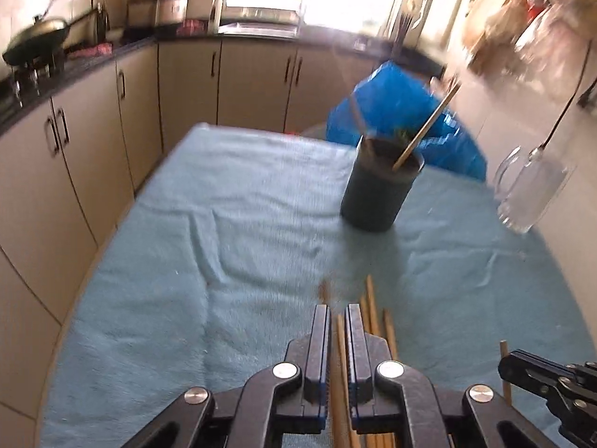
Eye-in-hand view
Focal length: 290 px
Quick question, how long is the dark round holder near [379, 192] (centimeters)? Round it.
13

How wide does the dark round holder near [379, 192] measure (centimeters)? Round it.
7

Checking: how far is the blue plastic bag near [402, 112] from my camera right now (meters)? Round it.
0.74

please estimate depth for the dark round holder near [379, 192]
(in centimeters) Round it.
33

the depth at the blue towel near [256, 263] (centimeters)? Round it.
29

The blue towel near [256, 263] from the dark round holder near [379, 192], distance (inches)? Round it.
6

